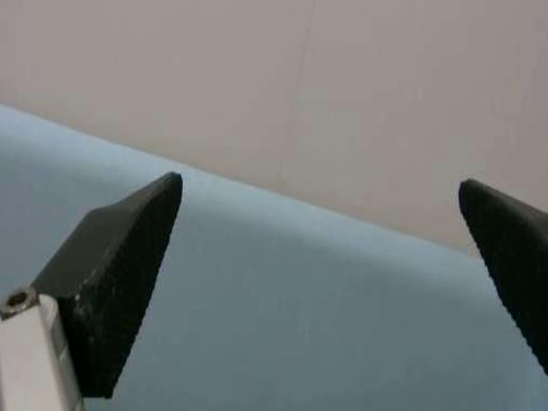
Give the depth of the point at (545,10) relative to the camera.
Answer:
0.704 m
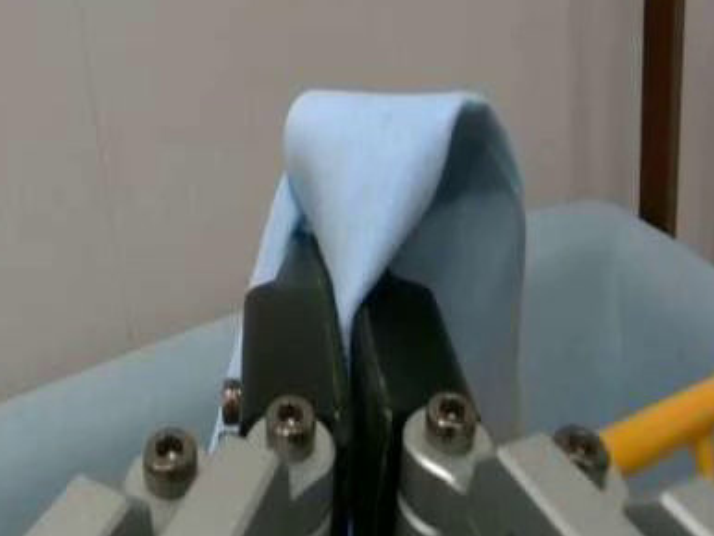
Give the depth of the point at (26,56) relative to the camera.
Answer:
0.563 m
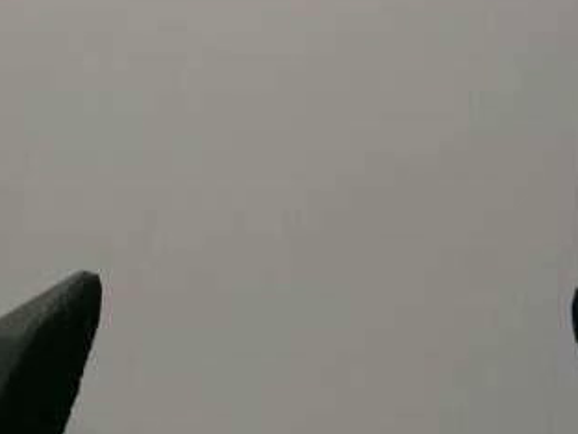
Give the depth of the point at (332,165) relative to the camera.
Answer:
0.843 m
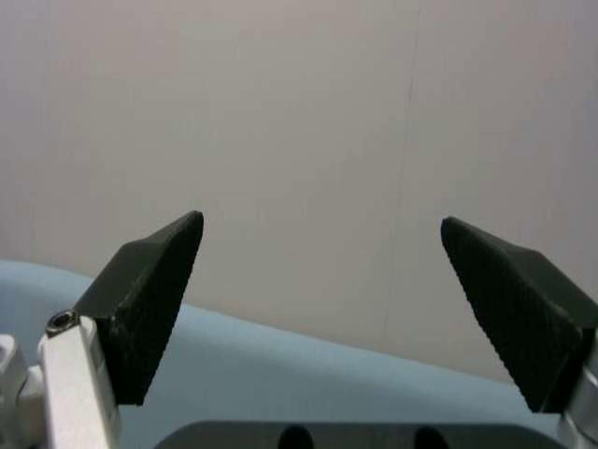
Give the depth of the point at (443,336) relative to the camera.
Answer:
0.814 m
